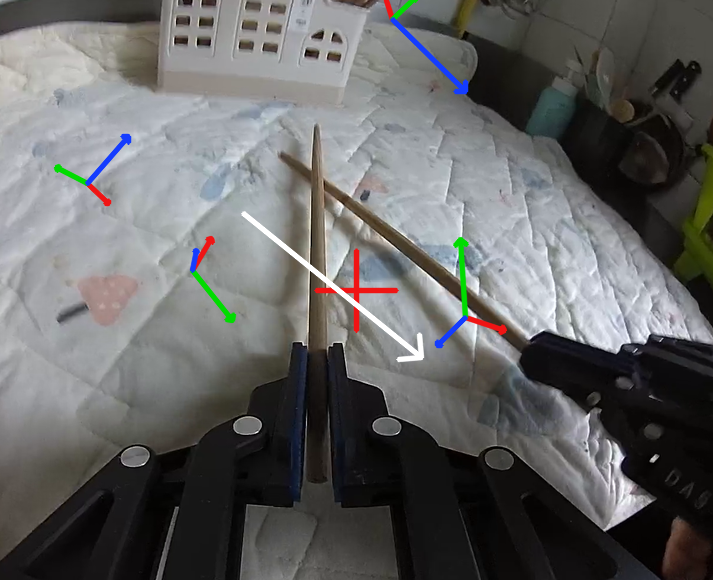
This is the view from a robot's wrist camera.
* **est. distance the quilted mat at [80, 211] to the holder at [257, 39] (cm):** 22.0
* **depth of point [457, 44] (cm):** 46.1
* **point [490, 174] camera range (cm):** 31.8
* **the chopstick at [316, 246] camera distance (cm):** 16.2
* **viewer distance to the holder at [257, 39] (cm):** 25.7
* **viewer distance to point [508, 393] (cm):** 15.4
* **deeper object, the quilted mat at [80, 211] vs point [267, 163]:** point [267, 163]
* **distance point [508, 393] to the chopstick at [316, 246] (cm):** 11.1
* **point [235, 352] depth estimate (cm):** 13.0
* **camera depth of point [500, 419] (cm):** 14.4
